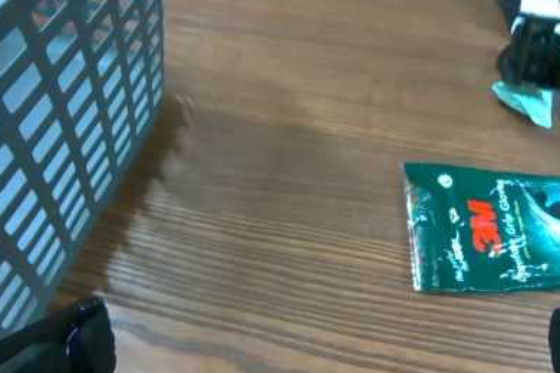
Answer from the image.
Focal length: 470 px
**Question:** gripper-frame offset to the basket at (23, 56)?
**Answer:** You'd move 0.154 meters to the left, 0.017 meters up and 0.153 meters forward.

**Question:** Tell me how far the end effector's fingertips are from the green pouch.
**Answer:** Estimated at 0.410 meters.

